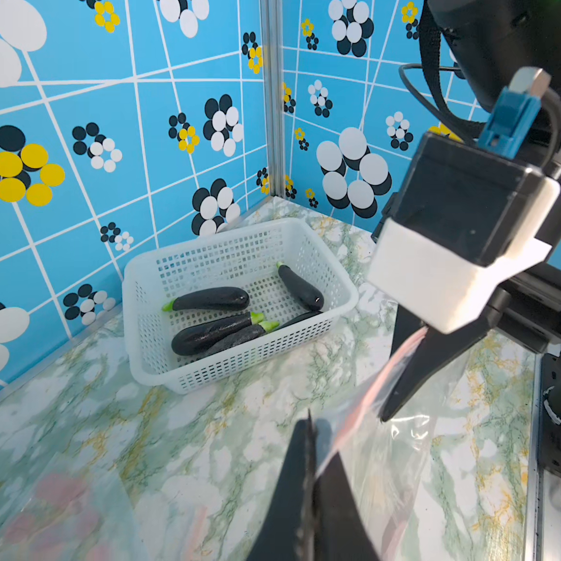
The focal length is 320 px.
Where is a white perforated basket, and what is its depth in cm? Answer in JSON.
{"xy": [237, 241], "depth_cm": 66.1}
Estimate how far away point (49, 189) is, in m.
0.498
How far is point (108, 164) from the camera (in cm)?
56.3
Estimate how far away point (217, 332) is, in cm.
55.7
